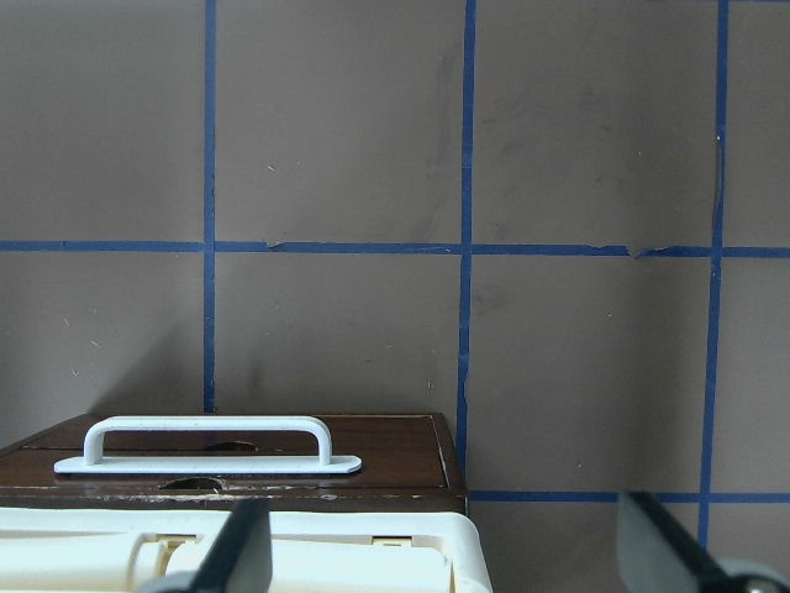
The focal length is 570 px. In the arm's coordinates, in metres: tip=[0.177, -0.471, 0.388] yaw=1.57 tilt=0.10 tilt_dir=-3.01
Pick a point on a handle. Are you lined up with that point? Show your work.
Handle: pixel (91, 462)
Going straight down, the gripper lands at: (417, 358)
Gap right in the image: about -0.222 m
Gap up in the image: about -0.050 m
Image right, in the arm's axes = (cos(yaw), sin(yaw)) = (cos(1.57), sin(1.57)) = (0.001, 1.000)
Image up, in the arm's axes = (-sin(yaw), cos(yaw)) = (-1.000, 0.001)
Move = gap right * image right + gap up * image up = -0.222 * (0.001, 1.000) + (-0.050) * (-1.000, 0.001) = (0.050, -0.222) m
New position = tip + move = (0.177, -0.471) + (0.050, -0.222) = (0.227, -0.693) m
Distance to move = sqrt(0.050^2 + (-0.222)^2) = 0.228 m
Lined up (within 0.02 m)? 0.228 >= 0.02, so no
